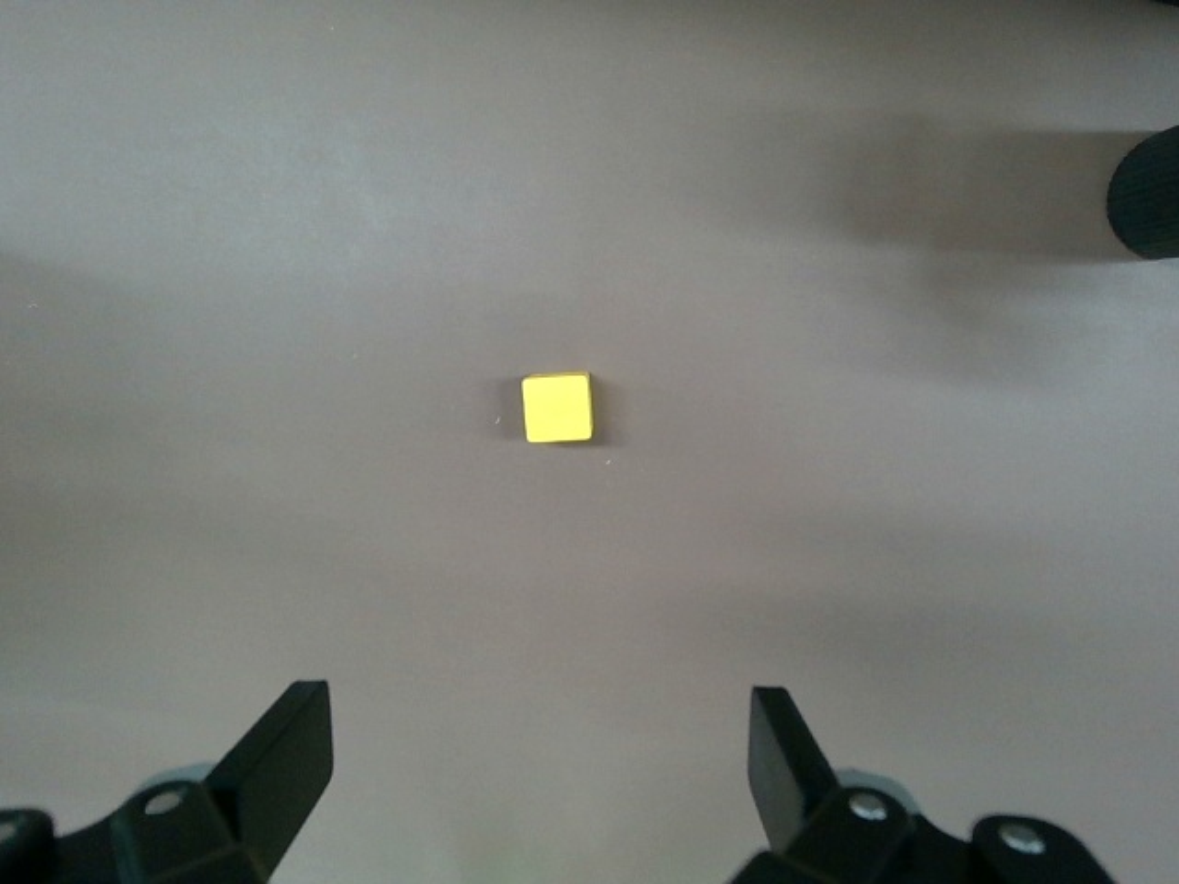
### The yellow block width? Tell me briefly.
Maybe 5.0 centimetres.

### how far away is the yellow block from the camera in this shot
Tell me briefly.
I'd estimate 54.4 centimetres.

